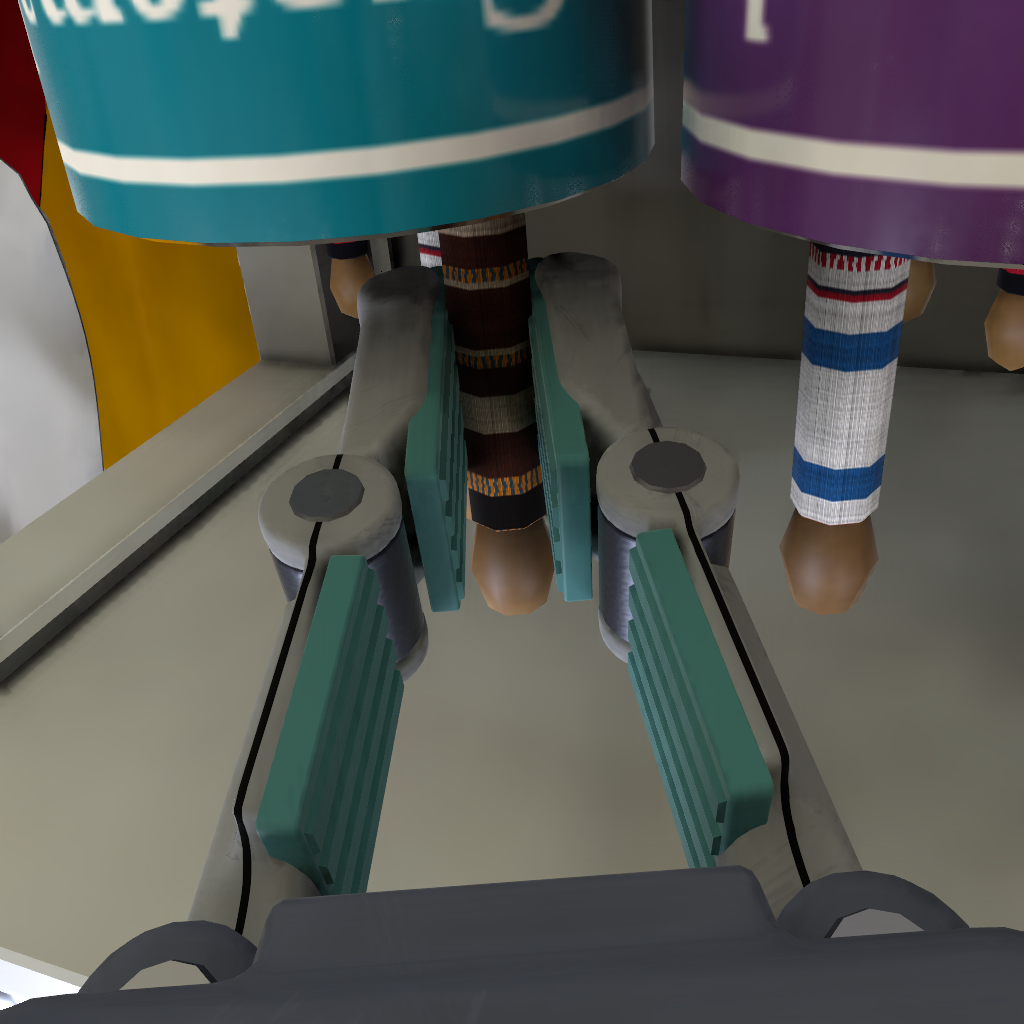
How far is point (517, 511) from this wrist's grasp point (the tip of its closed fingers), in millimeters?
18

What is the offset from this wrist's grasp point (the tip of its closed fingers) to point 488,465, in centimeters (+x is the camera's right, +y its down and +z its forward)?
(-0.1, 1.0, 0.3)

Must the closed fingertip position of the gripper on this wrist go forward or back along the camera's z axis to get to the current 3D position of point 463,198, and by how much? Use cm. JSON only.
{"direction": "back", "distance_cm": 3.4}

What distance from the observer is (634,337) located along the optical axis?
42.5 centimetres

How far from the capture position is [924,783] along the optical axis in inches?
8.21

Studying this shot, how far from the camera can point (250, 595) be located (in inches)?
11.36

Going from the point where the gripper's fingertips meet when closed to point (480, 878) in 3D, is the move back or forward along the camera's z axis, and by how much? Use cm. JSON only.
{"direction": "forward", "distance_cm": 6.1}

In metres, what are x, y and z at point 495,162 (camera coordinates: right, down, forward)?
(-0.002, -0.036, 0.101)

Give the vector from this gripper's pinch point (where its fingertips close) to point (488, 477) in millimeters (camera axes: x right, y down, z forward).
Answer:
(-1, 12, 4)

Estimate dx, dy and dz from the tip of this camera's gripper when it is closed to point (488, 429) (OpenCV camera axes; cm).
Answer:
(-0.1, 0.5, 0.0)

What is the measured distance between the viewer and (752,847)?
80 mm

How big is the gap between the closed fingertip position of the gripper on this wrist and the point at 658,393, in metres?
0.260

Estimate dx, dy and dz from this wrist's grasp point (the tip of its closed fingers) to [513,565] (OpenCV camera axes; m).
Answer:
(0.002, 0.025, 0.011)

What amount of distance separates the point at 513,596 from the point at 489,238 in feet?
0.179

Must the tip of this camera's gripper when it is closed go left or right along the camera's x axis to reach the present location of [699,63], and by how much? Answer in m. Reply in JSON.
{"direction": "right", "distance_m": 0.021}

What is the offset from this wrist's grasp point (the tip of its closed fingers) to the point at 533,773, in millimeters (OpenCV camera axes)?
(7, 75, 84)

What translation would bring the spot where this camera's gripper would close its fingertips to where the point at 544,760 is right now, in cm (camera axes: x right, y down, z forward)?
(0.9, 7.3, 8.7)

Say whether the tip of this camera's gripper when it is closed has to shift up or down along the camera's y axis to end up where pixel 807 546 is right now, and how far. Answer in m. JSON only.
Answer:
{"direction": "down", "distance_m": 0.022}
